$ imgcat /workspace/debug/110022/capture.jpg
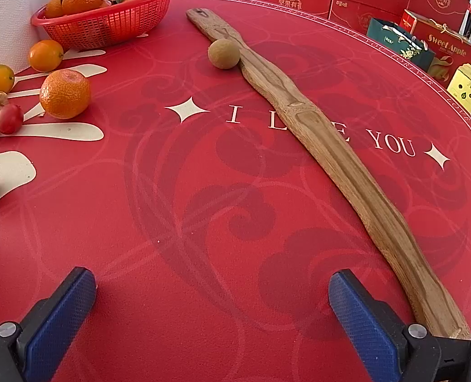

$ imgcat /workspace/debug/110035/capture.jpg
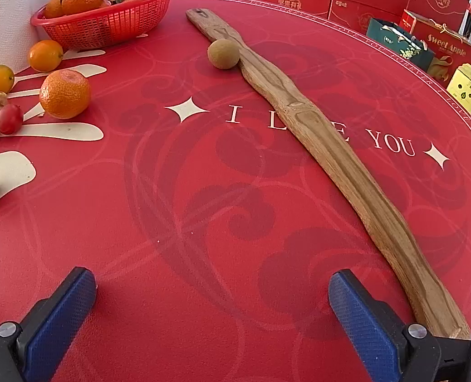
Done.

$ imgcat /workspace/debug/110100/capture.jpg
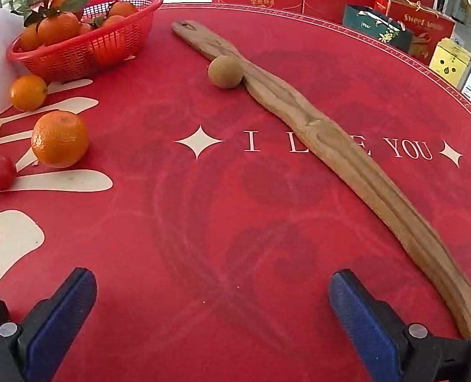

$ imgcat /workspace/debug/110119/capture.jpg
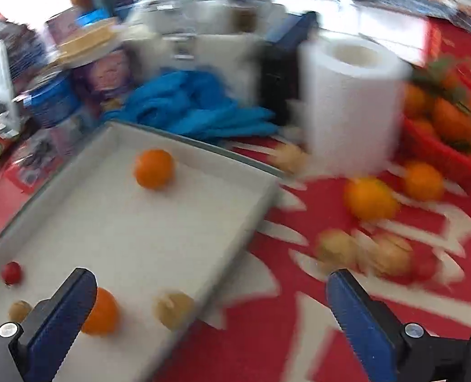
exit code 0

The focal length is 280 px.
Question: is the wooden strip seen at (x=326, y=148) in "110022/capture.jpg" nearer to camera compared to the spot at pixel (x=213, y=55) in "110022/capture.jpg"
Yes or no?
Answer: Yes.

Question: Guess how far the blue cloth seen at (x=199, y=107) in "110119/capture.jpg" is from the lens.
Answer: 27.5 cm.

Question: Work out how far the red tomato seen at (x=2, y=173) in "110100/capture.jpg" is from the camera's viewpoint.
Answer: 13.1 cm.

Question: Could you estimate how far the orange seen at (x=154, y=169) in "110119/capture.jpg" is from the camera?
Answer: 23.2 cm.

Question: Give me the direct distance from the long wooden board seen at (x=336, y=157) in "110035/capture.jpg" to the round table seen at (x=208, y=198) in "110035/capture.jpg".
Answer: 7.4 cm.

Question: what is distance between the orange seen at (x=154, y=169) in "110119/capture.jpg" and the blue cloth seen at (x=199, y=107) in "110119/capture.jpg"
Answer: 8.6 cm.

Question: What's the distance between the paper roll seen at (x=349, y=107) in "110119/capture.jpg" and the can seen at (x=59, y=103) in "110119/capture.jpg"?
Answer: 27.3 cm.

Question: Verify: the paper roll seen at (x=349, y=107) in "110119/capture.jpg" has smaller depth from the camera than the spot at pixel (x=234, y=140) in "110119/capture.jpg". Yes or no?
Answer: Yes.

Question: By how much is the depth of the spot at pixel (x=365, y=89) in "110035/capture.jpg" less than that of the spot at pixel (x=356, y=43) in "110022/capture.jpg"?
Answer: 6.8 cm.

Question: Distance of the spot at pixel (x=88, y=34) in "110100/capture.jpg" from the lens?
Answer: 17.0 cm.

